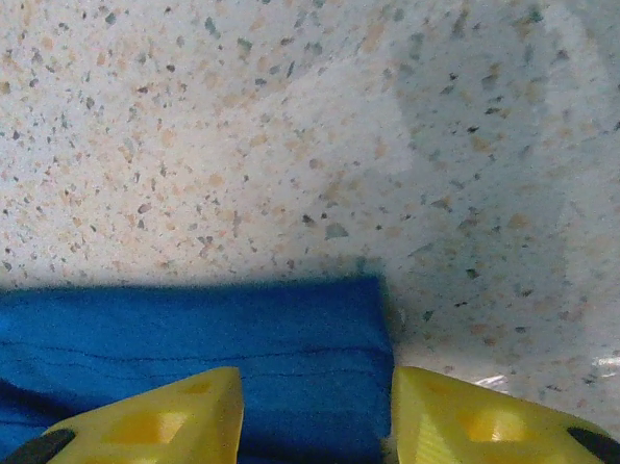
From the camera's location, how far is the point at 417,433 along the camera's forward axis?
72mm

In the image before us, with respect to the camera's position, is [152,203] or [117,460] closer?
[117,460]

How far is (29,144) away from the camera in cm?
11.7

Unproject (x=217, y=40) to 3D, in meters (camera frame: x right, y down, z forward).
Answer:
(-0.021, -0.043, 0.090)

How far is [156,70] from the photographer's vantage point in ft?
0.319

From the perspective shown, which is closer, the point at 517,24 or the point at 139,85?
the point at 517,24

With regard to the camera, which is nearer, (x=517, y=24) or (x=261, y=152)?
(x=517, y=24)

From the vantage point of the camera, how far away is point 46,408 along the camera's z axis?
0.146m

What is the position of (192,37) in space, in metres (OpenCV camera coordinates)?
(-0.027, -0.044, 0.092)

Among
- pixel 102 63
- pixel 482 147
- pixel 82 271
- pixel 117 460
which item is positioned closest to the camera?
pixel 117 460

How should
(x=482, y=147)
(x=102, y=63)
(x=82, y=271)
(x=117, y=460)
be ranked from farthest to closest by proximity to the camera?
(x=82, y=271) > (x=102, y=63) > (x=482, y=147) > (x=117, y=460)

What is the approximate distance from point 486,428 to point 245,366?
0.208 ft

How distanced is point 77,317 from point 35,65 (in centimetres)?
7.3

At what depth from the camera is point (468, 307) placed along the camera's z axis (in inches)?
3.65

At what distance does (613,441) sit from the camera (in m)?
0.059

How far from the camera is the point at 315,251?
0.328 ft

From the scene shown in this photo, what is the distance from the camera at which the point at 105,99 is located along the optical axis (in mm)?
104

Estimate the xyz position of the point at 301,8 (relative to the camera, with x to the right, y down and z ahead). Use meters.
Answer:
(-0.002, -0.045, 0.083)

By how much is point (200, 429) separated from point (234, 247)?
0.050 m

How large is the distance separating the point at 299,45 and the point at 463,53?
0.107ft

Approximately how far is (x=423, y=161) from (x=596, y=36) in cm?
3.5

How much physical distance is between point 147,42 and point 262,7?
0.099 ft

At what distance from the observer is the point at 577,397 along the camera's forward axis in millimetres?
91
